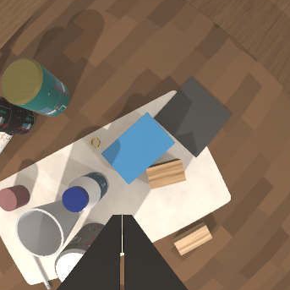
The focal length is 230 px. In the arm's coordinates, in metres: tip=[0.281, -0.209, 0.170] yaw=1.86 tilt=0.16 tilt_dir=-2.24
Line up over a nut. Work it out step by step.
Nut: pixel (92, 145)
Where the gripper would land: (135, 180)
Error right in the picture ≈ -0.069 m
Error up in the picture ≈ 0.058 m
Picture right, in the arm's axes = (cos(yaw), sin(yaw)) = (cos(1.86), sin(1.86)) = (-0.285, 0.958)
Picture up, in the arm's axes = (-sin(yaw), cos(yaw)) = (-0.958, -0.285)
Move = error right × picture right + error up × picture up = -0.069 × (-0.285, 0.958) + 0.058 × (-0.958, -0.285) = (-0.036, -0.083) m
Target = tip + move = (0.281, -0.209) + (-0.036, -0.083) = (0.245, -0.292) m
Distance to move = √((-0.036)² + (-0.083)²) = 0.090 m
Lined up to begin with (within 0.02 m)? 0.090 ≥ 0.02, so no
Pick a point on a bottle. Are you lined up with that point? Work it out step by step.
Bottle: pixel (85, 192)
Where the gripper would land: (135, 180)
Error right in the picture ≈ -0.053 m
Error up in the picture ≈ 0.000 m
Picture right, in the arm's axes = (cos(yaw), sin(yaw)) = (cos(1.86), sin(1.86)) = (-0.285, 0.958)
Picture up, in the arm's axes = (-sin(yaw), cos(yaw)) = (-0.958, -0.285)
Move = error right × picture right + error up × picture up = -0.053 × (-0.285, 0.958) + 0.000 × (-0.958, -0.285) = (0.015, -0.051) m
Target = tip + move = (0.281, -0.209) + (0.015, -0.051) = (0.296, -0.260) m
Distance to move = √(0.015² + (-0.051)²) = 0.053 m
Lined up (within 0.02 m)? 0.053 ≥ 0.02, so no
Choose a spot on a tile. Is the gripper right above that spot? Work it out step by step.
Tile: pixel (193, 117)
Where the gripper would land: (135, 180)
Error right in the picture ≈ 0.098 m
Error up in the picture ≈ 0.103 m
Picture right, in the arm's axes = (cos(yaw), sin(yaw)) = (cos(1.86), sin(1.86)) = (-0.285, 0.958)
Picture up, in the arm's axes = (-sin(yaw), cos(yaw)) = (-0.958, -0.285)
Move = error right × picture right + error up × picture up = 0.098 × (-0.285, 0.958) + 0.103 × (-0.958, -0.285) = (-0.127, 0.065) m
Target = tip + move = (0.281, -0.209) + (-0.127, 0.065) = (0.154, -0.144) m
Distance to move = √((-0.127)² + 0.065²) = 0.143 m
Lined up (within 0.02 m)? 0.143 ≥ 0.02, so no
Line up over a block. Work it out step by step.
Block: pixel (166, 173)
Where the gripper would land: (135, 180)
Error right in the picture ≈ 0.046 m
Error up in the picture ≈ 0.015 m
Picture right, in the arm's axes = (cos(yaw), sin(yaw)) = (cos(1.86), sin(1.86)) = (-0.285, 0.958)
Picture up, in the arm's axes = (-sin(yaw), cos(yaw)) = (-0.958, -0.285)
Move = error right × picture right + error up × picture up = 0.046 × (-0.285, 0.958) + 0.015 × (-0.958, -0.285) = (-0.027, 0.040) m
Target = tip + move = (0.281, -0.209) + (-0.027, 0.040) = (0.254, -0.169) m
Distance to move = √((-0.027)² + 0.040²) = 0.048 m
Lined up to begin with (within 0.02 m)? 0.048 ≥ 0.02, so no
